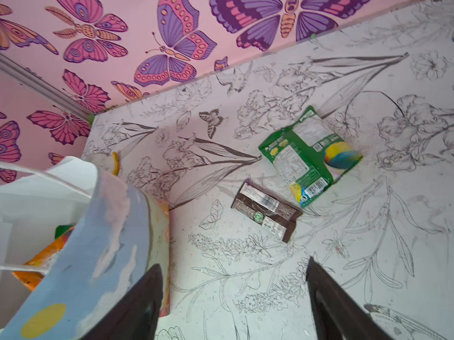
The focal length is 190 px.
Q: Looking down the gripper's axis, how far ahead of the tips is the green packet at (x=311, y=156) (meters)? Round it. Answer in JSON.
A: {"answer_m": 0.25}
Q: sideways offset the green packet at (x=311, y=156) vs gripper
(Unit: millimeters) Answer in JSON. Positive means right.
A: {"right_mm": 141}
